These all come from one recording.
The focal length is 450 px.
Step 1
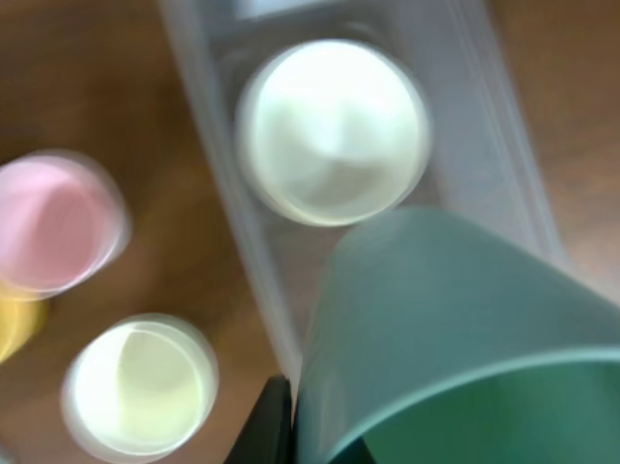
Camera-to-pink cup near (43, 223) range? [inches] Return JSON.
{"estimate_in": 10.4}

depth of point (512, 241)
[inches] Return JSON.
{"estimate_in": 15.4}

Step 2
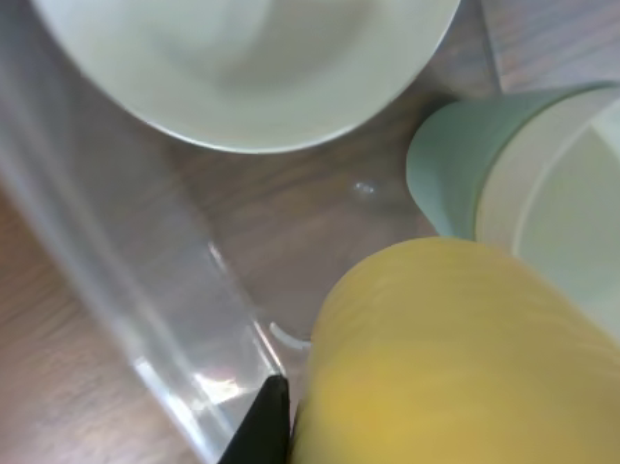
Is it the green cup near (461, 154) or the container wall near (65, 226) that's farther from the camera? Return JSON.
{"estimate": "container wall"}

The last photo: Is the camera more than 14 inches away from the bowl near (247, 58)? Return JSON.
{"estimate": false}

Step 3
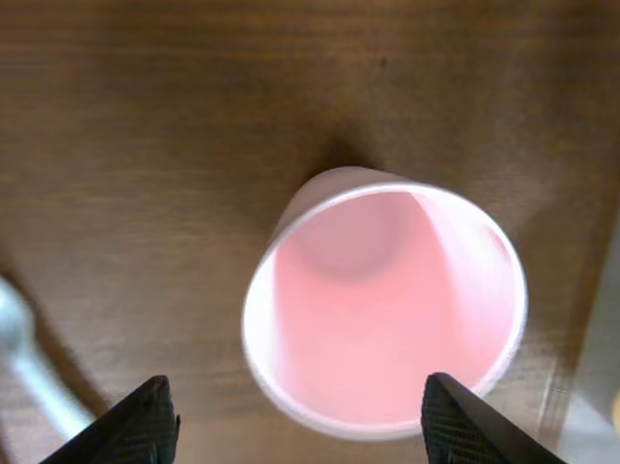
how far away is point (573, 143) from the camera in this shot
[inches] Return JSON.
{"estimate_in": 7.7}

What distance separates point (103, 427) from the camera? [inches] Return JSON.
{"estimate_in": 2.7}

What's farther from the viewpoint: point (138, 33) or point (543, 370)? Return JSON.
{"estimate": "point (543, 370)"}

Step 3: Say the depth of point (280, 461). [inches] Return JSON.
{"estimate_in": 9.7}

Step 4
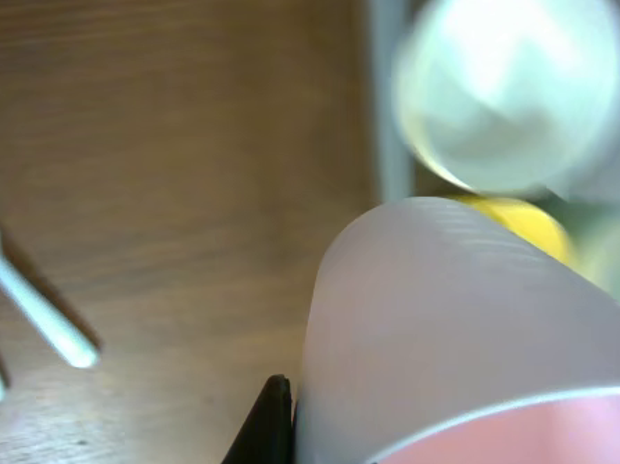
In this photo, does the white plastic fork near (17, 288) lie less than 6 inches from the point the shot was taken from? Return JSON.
{"estimate": false}

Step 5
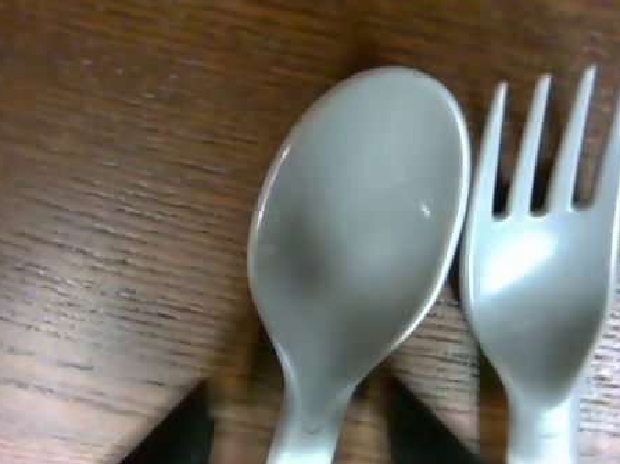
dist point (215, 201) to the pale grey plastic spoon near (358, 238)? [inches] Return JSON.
{"estimate_in": 1.1}

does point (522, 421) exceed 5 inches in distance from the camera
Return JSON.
{"estimate": false}

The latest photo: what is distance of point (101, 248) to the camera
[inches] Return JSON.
{"estimate_in": 3.3}

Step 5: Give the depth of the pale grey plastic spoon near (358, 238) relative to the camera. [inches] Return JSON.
{"estimate_in": 2.8}

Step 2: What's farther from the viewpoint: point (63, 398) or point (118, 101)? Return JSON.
{"estimate": "point (63, 398)"}

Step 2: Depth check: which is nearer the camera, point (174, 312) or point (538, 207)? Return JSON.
{"estimate": "point (538, 207)"}

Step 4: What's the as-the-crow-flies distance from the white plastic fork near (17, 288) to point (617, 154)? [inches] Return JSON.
{"estimate_in": 17.5}

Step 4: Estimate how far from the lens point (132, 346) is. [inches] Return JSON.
{"estimate_in": 13.3}

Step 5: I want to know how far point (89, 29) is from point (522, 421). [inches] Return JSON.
{"estimate_in": 4.1}

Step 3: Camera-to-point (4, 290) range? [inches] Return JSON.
{"estimate_in": 8.0}

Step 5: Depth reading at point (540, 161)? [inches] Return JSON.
{"estimate_in": 2.9}

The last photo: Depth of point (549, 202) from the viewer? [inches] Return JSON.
{"estimate_in": 2.8}

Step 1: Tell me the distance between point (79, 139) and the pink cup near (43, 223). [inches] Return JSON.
{"estimate_in": 3.8}

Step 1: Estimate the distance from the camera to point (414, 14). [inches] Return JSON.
{"estimate_in": 15.2}

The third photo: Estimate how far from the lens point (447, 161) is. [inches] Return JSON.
{"estimate_in": 7.8}

